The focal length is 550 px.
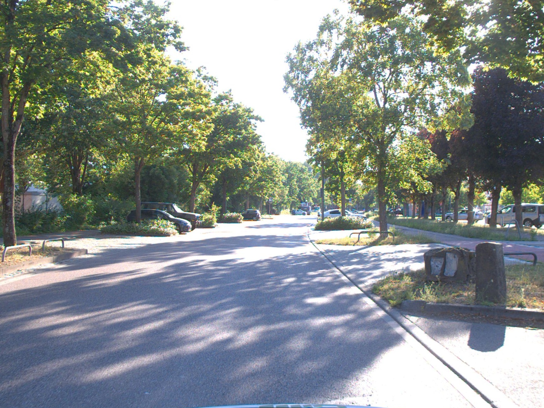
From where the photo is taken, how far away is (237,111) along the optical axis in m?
43.6

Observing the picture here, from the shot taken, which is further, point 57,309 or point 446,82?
point 446,82

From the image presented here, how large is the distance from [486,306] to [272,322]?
9.78 feet

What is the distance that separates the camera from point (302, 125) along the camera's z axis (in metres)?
41.4

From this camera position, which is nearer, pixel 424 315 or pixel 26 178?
pixel 424 315

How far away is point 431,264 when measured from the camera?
33.8 ft

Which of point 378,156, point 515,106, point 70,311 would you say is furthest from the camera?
point 515,106

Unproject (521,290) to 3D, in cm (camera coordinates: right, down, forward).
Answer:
(383, 127, 842)

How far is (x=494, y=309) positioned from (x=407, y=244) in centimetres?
1321

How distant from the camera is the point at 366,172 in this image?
24.2m

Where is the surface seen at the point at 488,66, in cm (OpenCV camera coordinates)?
(425, -257, 1075)

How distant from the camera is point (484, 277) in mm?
8238

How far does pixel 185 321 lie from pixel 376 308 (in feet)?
9.58

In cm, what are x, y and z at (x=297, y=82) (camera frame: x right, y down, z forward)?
(113, -512, 2419)

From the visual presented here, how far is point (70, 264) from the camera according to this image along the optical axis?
591 inches

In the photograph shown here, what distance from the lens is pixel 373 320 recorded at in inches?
292

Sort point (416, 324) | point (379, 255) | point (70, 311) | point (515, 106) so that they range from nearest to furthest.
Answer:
point (416, 324) → point (70, 311) → point (379, 255) → point (515, 106)

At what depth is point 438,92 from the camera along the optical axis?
23572mm

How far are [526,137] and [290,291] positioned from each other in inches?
1014

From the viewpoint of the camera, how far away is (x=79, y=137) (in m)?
34.9

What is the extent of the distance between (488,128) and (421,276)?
951 inches

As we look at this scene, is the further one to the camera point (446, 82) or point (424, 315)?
point (446, 82)

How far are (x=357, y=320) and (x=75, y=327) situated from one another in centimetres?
363
